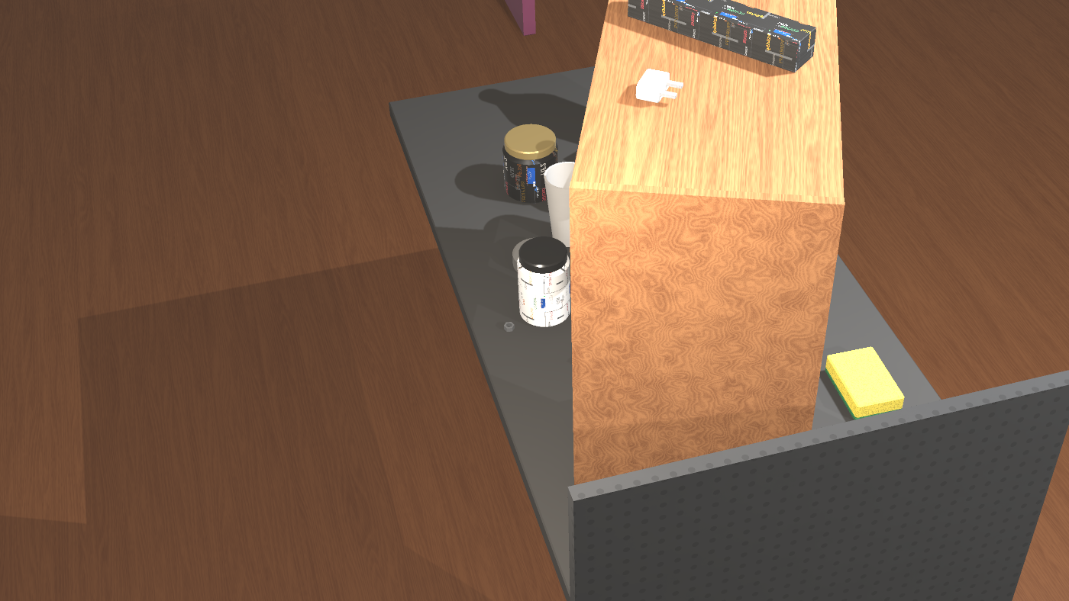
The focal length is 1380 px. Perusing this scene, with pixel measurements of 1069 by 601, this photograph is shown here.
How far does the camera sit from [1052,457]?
1.57m

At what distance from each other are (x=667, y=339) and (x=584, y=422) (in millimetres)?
171

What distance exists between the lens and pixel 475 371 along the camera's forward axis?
10.339 feet

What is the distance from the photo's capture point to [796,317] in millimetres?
1480

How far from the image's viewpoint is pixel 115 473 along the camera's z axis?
116.07 inches

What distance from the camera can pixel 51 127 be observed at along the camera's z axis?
155.86 inches

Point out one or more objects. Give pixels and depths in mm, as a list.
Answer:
- jar (544,281): 1871 mm
- box (732,28): 1580 mm

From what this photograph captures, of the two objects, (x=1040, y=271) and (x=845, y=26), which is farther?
(x=845, y=26)

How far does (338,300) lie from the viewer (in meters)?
3.35

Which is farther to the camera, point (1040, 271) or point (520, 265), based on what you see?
point (1040, 271)

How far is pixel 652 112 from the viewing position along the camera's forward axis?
1.51 meters

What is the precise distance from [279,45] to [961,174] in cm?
206.2

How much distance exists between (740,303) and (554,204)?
586 millimetres

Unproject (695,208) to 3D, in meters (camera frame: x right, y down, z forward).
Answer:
(0.163, -0.093, 1.404)

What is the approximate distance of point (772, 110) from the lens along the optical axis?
150.6cm

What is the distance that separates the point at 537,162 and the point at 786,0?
53.4 centimetres

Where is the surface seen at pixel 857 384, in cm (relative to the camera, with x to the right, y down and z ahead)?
(41.8, 10.9, 178.9)

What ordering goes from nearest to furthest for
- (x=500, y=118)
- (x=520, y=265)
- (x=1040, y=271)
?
1. (x=520, y=265)
2. (x=500, y=118)
3. (x=1040, y=271)
